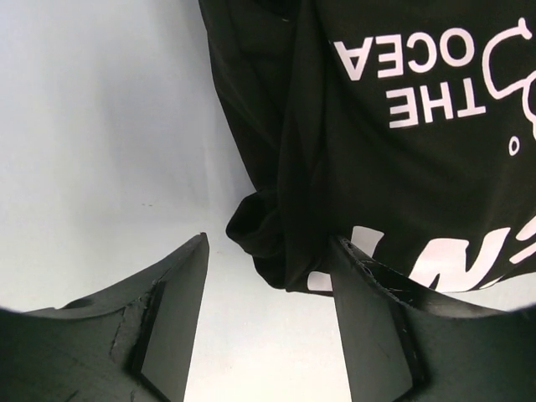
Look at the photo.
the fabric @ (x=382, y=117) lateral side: Right.
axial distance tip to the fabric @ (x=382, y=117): 6mm.
